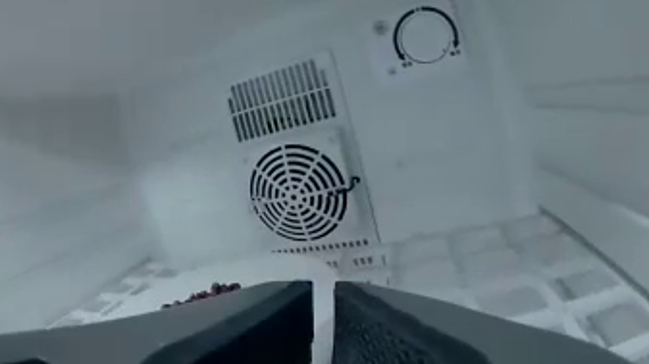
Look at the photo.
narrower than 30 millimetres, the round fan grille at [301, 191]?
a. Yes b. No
b.
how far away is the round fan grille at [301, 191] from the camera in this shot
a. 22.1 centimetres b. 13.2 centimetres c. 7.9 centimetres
a.
